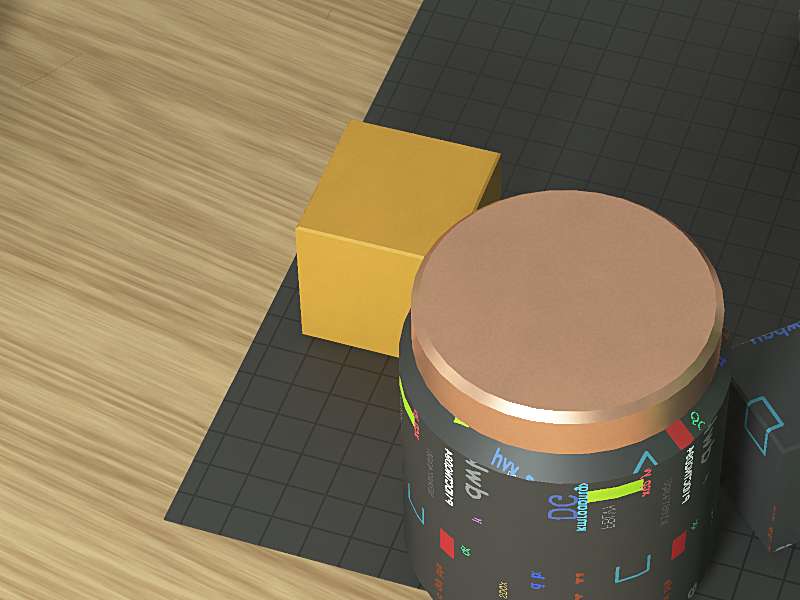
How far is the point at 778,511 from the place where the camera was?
2.332ft

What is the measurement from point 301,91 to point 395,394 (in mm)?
124

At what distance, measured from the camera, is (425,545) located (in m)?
0.697

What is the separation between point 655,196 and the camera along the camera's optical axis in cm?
81.1

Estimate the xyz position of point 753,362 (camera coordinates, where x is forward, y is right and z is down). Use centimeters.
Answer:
(71.2, 9.0, 1.6)

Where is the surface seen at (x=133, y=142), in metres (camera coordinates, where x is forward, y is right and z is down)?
(0.831, -0.080, -0.047)

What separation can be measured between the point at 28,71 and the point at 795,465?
285 millimetres

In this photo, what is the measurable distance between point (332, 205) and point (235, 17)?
136 mm

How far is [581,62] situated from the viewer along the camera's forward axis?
849 mm

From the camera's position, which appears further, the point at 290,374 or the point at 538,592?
the point at 290,374

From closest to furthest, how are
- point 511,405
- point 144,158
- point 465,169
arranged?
point 511,405 < point 465,169 < point 144,158

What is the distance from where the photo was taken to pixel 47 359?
775 millimetres

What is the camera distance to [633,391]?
0.639m

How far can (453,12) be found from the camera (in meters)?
0.865

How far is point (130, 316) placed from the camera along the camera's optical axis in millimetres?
785

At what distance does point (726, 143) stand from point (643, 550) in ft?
0.622

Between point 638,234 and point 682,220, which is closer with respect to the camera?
point 638,234
